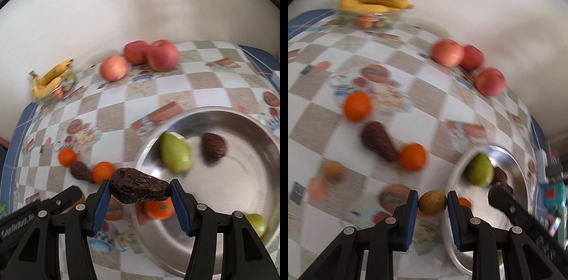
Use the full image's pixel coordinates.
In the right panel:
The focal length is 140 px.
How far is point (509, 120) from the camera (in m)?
0.333
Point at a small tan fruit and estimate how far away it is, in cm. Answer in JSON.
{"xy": [432, 203], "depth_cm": 11.0}
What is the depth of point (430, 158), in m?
0.198
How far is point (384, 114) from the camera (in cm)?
18.1
